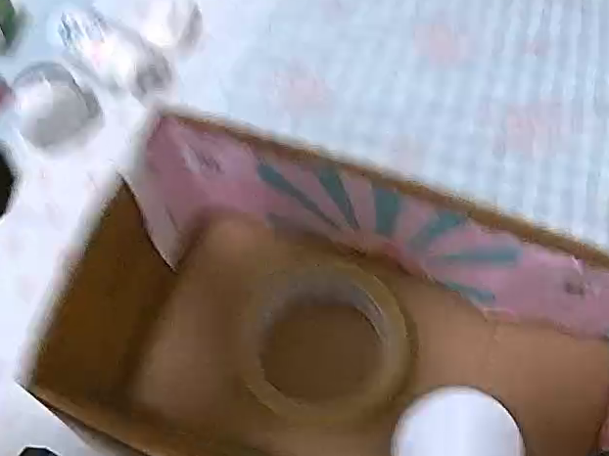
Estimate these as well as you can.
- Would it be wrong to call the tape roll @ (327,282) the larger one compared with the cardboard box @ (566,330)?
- yes
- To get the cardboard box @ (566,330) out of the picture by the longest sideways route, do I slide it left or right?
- left
